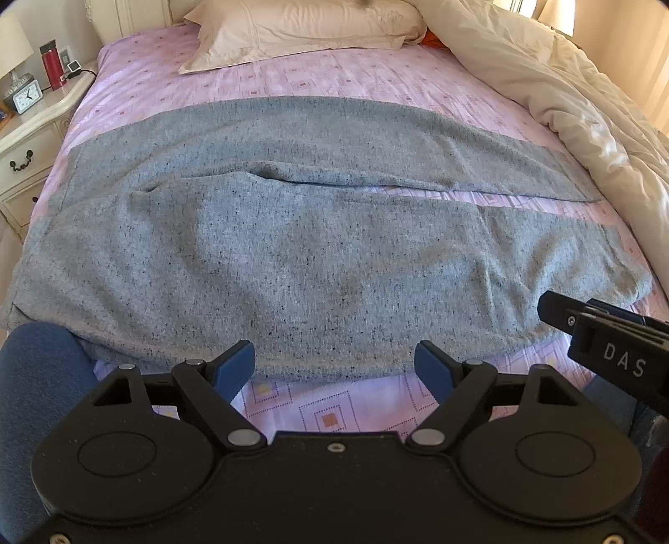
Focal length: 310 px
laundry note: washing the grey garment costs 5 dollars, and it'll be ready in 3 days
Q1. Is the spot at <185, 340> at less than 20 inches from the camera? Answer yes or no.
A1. yes

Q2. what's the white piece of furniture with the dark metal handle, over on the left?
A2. a nightstand

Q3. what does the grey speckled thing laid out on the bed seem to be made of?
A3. it looks like it's made of woven or knitted fabric.

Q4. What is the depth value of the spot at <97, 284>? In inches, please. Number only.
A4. 9

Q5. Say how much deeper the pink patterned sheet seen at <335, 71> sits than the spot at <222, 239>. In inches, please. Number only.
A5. 9

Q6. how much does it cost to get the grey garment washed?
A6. it costs 5 dollars.

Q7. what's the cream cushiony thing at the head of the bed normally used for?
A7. resting your head on

